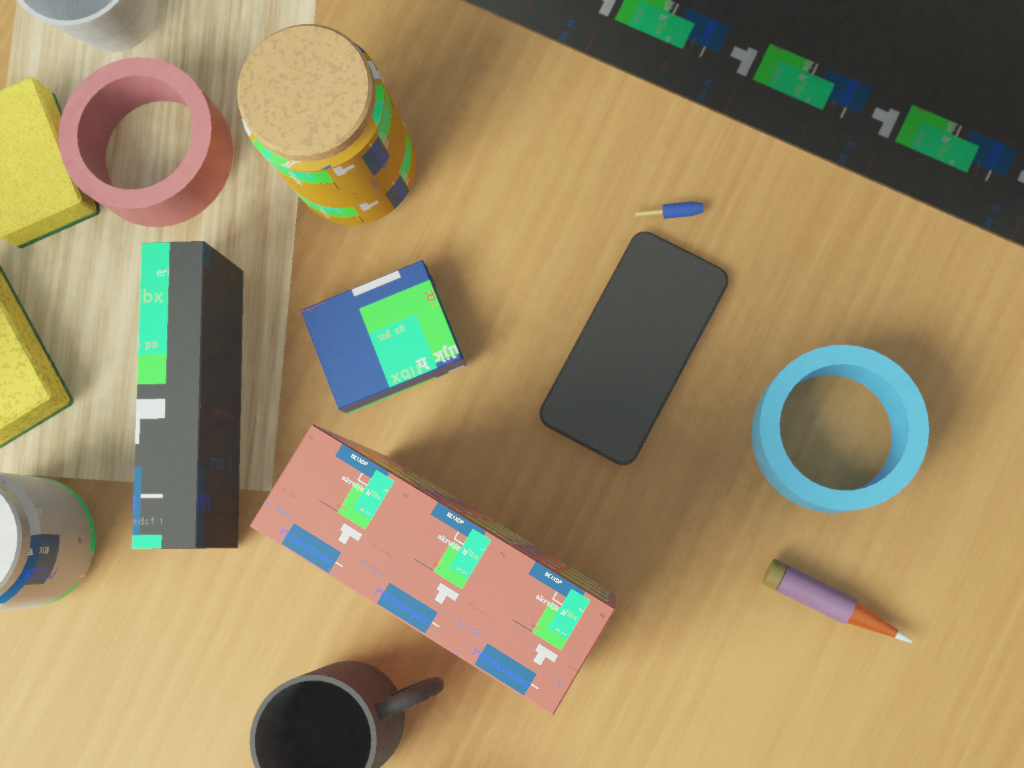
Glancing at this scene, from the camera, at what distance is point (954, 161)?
5.007ft

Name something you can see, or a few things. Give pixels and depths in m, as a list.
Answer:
- jar (327, 123): 0.717 m

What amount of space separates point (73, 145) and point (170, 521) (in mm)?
259

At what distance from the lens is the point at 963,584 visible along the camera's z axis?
80.3 cm

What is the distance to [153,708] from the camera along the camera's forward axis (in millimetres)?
832

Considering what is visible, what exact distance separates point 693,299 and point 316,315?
241mm

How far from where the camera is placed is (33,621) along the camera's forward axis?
84.5 cm

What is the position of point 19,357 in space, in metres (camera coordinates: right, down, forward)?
(-0.315, -0.017, 0.829)

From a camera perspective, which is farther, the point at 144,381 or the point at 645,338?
the point at 645,338

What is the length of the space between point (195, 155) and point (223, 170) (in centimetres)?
3.7

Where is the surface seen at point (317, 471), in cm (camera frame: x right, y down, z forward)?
(-9.5, 4.3, 63.4)

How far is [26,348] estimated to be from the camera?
0.831 m

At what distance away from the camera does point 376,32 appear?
34.63 inches

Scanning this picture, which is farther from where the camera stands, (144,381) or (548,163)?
(548,163)

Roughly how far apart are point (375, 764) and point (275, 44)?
1.344 ft

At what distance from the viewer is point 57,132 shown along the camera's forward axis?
0.856 m

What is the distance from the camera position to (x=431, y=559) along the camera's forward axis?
0.624 meters

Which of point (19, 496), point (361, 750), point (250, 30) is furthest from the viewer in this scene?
point (250, 30)
